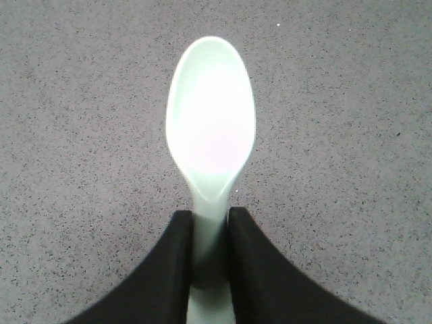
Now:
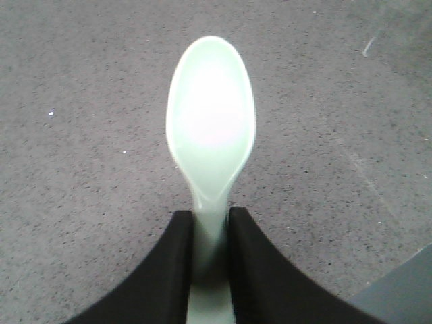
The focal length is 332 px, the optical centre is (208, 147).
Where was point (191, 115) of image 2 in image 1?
moved
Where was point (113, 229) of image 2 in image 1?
[300, 187]
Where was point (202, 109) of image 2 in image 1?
moved
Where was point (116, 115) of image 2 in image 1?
[315, 89]
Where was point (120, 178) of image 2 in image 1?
[312, 146]
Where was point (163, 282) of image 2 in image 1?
on the gripper
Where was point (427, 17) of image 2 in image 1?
out of view
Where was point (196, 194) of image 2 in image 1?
moved
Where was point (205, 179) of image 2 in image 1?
moved
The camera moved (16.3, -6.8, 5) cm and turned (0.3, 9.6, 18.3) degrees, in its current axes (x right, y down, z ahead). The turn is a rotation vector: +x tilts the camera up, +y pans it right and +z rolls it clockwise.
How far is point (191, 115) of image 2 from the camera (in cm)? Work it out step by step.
In image 1: it moved, so can't triangulate
Depth by eye ≈ 11.2 cm
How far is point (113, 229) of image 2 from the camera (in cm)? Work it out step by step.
In image 1: (300, 187)
Lens distortion: small
Corrected for the turn = (300, 187) rotated by (-0.3, -9.6, -18.3) degrees = (251, 166)
Disparity in x = 251 - 113 = 138 px
Pixels from centre = 251 - 208 = 43 px
Depth = (focal length * move right - pixels from centre * move ahead) / disparity = (332 * 16.3 - 43 * 5) / 138 = (5411.6 - 215) / 138 = 5196.6 / 138 = 37.7 cm
